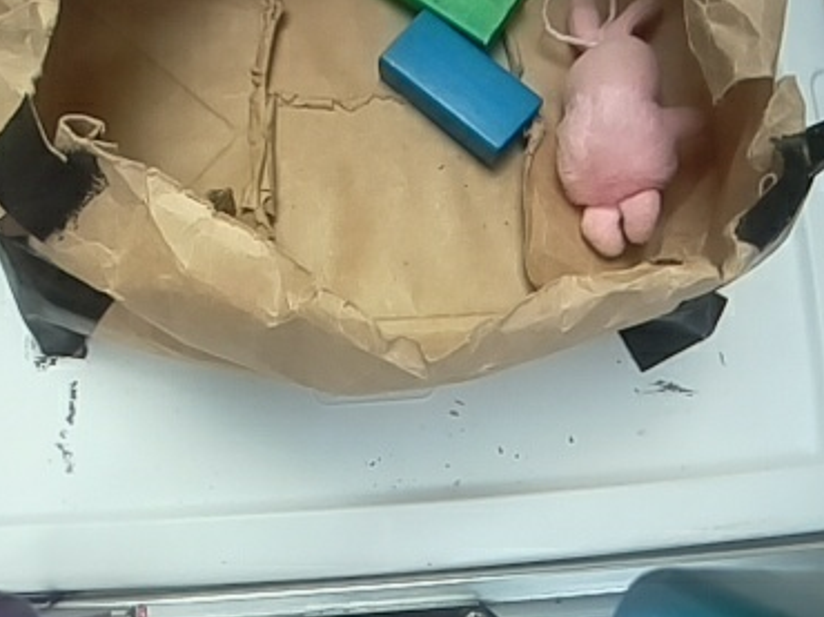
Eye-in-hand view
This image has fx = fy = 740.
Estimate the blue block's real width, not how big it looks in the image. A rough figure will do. roughly 0.03 m
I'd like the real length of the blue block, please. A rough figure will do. roughly 0.06 m
